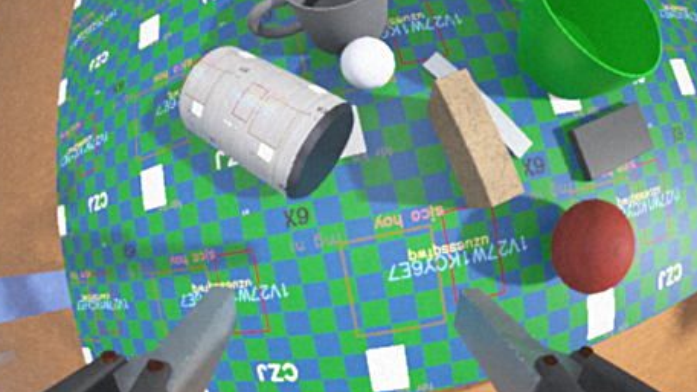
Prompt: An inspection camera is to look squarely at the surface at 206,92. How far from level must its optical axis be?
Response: 81 deg

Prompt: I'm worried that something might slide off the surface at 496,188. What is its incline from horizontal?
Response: 1 deg

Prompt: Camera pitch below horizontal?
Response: 81 deg

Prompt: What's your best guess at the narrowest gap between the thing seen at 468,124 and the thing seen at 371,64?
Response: 0.03 m

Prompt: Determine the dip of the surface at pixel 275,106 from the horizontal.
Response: 12 deg

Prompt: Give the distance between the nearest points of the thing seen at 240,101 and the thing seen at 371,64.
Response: 0.02 m

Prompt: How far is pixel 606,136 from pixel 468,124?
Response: 0.15 m

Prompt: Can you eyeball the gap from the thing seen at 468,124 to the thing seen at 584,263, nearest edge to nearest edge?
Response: 0.04 m

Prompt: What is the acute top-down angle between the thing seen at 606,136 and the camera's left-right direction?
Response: 21 deg

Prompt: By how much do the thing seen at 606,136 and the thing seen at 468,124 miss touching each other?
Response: 0.08 m

